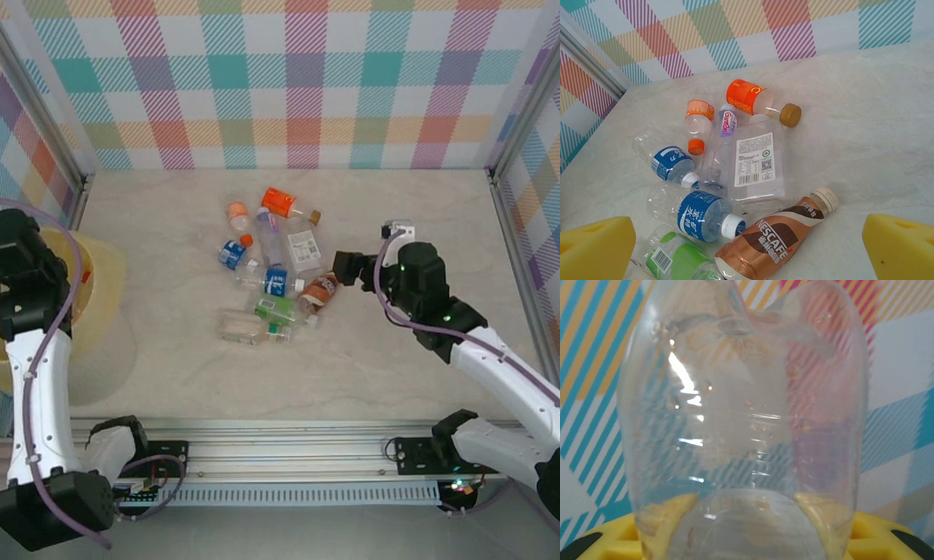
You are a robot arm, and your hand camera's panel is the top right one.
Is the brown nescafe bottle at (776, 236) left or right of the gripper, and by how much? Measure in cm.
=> right 3.4 centimeters
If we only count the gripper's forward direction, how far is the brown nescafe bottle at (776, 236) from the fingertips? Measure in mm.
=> 114 millimeters
